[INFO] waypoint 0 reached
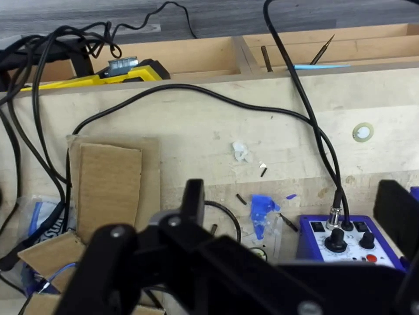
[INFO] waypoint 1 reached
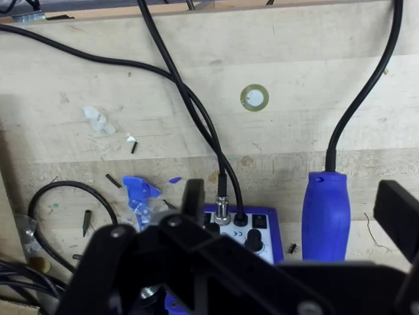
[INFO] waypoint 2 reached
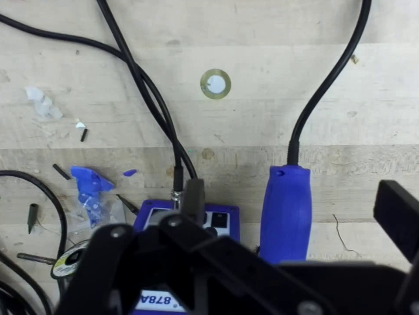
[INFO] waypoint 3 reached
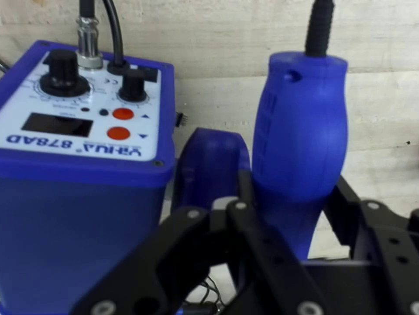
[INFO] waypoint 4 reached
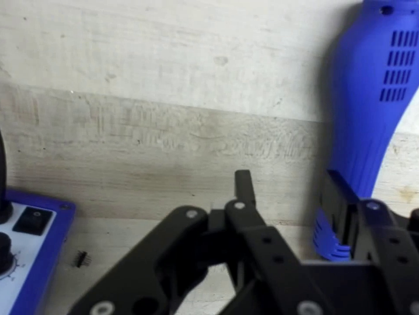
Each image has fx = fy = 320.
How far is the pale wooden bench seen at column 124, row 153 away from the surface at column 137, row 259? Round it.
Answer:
In the real scene, the pale wooden bench seen at column 124, row 153 and the surface at column 137, row 259 are separated by 13 centimetres, point to point.
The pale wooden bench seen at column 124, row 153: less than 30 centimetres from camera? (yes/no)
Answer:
Yes
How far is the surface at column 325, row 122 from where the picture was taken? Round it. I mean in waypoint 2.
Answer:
Looking through the camera, the surface at column 325, row 122 is about 29 centimetres away.
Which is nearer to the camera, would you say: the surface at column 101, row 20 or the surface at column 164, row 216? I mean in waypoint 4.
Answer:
When the surface at column 101, row 20 and the surface at column 164, row 216 are compared by distance to the camera, the closer is the surface at column 101, row 20.
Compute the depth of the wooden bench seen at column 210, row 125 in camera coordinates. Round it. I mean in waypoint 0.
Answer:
The distance between the lens and the wooden bench seen at column 210, row 125 is 40 centimetres.
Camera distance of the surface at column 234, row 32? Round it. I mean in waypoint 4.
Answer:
The surface at column 234, row 32 has a depth from the camera of 19 centimetres.
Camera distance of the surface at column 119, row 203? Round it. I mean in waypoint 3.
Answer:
The depth of the surface at column 119, row 203 is 17 centimetres.
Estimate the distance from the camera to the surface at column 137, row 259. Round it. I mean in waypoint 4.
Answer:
The range from the camera to the surface at column 137, row 259 is 10 centimetres.
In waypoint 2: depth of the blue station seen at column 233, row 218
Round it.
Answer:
The distance from the camera to the blue station seen at column 233, row 218 is 32 centimetres.
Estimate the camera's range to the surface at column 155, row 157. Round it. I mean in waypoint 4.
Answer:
Along the camera's viewing axis, the surface at column 155, row 157 is 22 centimetres out.
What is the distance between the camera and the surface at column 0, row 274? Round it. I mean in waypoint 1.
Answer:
The depth of the surface at column 0, row 274 is 40 centimetres.
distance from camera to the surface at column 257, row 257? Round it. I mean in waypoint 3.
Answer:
Seen from the camera, the surface at column 257, row 257 lies at a depth of 9 centimetres.
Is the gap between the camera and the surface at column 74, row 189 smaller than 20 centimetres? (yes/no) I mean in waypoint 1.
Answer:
No
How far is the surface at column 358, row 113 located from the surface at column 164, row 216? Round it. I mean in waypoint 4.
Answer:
Between the surface at column 358, row 113 and the surface at column 164, row 216, the distance is 16 centimetres.
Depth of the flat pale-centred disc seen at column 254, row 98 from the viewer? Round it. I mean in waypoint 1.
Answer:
The depth of the flat pale-centred disc seen at column 254, row 98 is 30 centimetres.
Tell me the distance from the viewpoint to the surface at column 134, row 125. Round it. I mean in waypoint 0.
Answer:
Relative to the camera, the surface at column 134, row 125 sits at a depth of 40 centimetres.
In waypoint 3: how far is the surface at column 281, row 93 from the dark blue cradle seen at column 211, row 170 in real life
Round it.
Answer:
The actual distance between the dark blue cradle seen at column 211, row 170 and the surface at column 281, row 93 is close to 8 centimetres.
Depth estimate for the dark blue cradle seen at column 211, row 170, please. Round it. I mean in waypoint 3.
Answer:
Relative to the camera, the dark blue cradle seen at column 211, row 170 sits at a depth of 19 centimetres.
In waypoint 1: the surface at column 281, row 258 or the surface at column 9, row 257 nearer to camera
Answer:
Between the surface at column 9, row 257 and the surface at column 281, row 258, the nearer to the camera turns out to be the surface at column 281, row 258.
